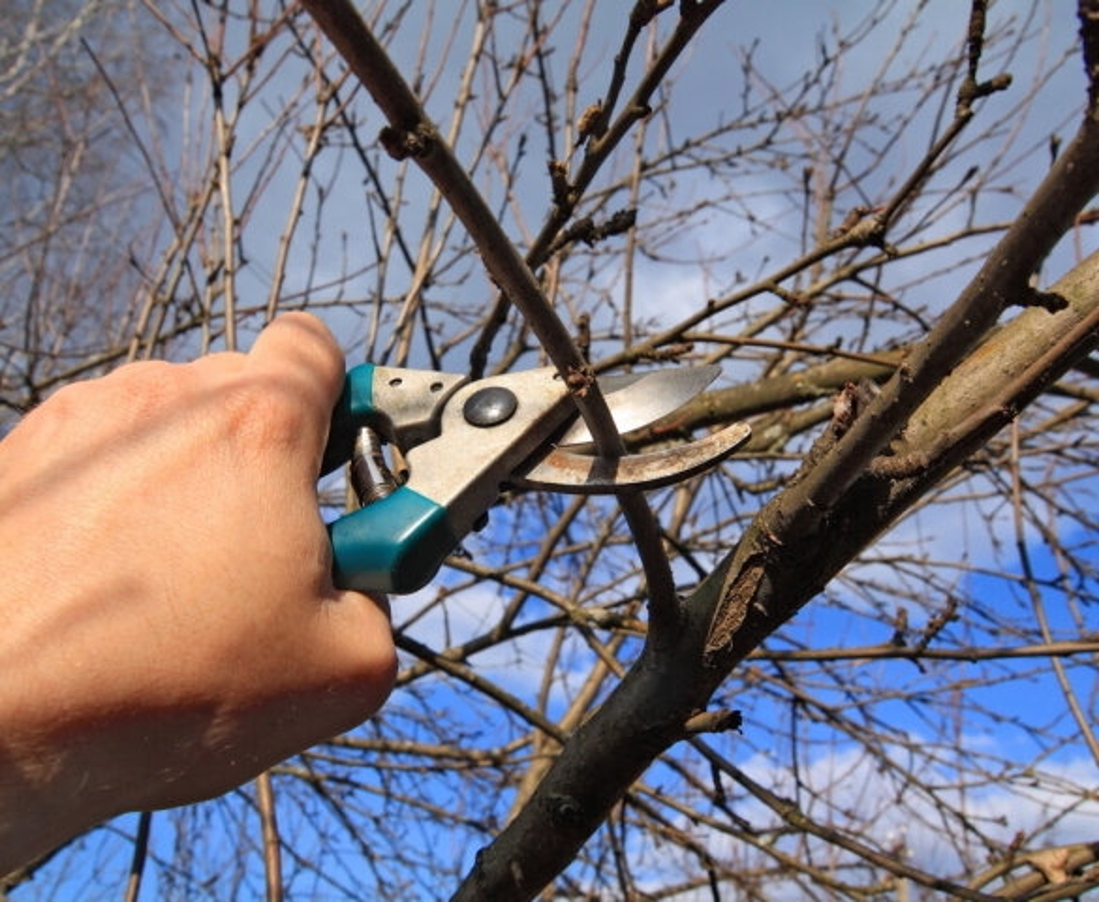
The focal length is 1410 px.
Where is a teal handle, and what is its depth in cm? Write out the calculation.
Location: (391, 544)
Endpoints: (333, 566), (449, 523)
Apparent span = sqrt((449 - 333)^2 + (566 - 523)^2) = 124 px
Real span: about 3.5 cm
Depth = focal length * real span / apparent span = 1410 * 3.5 / 124 = 39.8 cm
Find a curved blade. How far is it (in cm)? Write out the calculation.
Location: (630, 466)
Endpoints: (513, 482), (750, 436)
Apparent span = sqrt((750 - 513)^2 + (482 - 436)^2) = 241 px
Real span: about 6.9 cm
Depth = focal length * real span / apparent span = 1410 * 6.9 / 241 = 40.4 cm
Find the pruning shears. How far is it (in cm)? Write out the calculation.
Location: (483, 457)
Endpoints: (329, 525), (742, 423)
Apparent span = sqrt((742 - 329)^2 + (525 - 423)^2) = 425 px
Real span: about 13.1 cm
Depth = focal length * real span / apparent span = 1410 * 13.1 / 425 = 43.5 cm
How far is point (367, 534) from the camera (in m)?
0.392
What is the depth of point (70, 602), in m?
0.337
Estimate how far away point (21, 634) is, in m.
0.331
